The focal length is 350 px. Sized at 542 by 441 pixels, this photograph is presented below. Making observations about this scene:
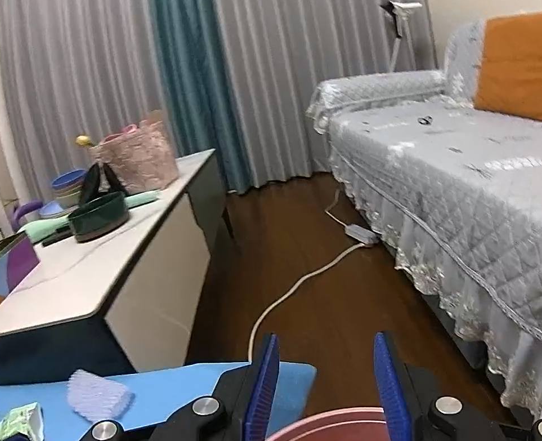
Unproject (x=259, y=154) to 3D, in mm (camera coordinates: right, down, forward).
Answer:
(-77, -418, 2177)

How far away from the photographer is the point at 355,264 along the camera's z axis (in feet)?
3.61

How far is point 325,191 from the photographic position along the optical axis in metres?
1.87

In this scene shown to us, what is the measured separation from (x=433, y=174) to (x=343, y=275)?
559 mm

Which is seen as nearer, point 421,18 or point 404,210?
point 404,210

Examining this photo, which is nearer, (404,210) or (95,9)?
(404,210)

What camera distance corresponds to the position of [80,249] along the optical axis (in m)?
0.61

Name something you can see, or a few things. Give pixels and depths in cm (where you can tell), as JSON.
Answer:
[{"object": "white cabinet", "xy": [101, 277], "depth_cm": 45.5}, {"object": "grey quilted sofa", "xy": [540, 221], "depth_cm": 30.4}, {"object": "white power cable", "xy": [282, 298]}, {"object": "dark green basket", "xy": [98, 215], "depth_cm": 64.7}, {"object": "dark wooden floor", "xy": [320, 306], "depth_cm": 94.4}]

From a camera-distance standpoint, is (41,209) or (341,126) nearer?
(41,209)

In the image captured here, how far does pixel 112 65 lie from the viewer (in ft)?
6.30

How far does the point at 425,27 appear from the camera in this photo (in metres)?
1.83

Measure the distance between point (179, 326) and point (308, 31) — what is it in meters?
1.91

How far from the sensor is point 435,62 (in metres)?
1.91

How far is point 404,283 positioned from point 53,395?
90.2 centimetres

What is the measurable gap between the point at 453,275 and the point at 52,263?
753 millimetres

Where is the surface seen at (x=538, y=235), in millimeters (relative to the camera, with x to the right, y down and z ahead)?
(296, 9, 303)

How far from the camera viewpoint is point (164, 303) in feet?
1.93

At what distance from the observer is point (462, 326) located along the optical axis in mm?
502
